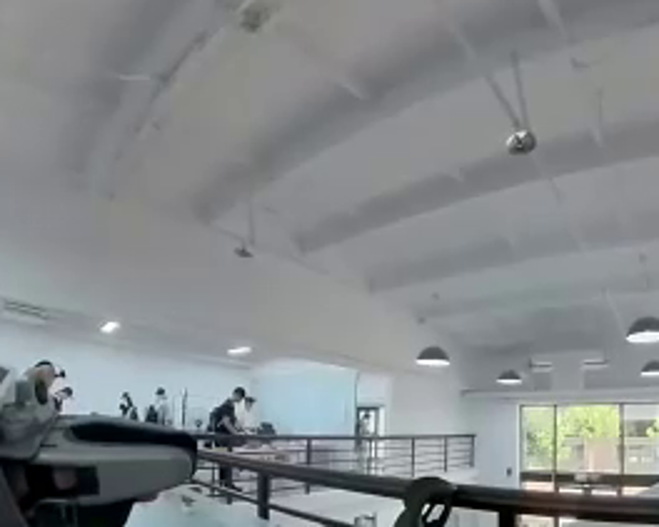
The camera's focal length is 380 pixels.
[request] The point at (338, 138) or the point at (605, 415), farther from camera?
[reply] point at (605, 415)
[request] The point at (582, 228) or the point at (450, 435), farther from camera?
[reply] point at (450, 435)
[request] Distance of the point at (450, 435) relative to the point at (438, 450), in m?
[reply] 0.3
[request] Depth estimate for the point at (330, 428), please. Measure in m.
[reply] 5.6
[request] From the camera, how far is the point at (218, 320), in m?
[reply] 5.3
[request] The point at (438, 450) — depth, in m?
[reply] 5.3
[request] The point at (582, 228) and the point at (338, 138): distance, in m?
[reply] 3.0
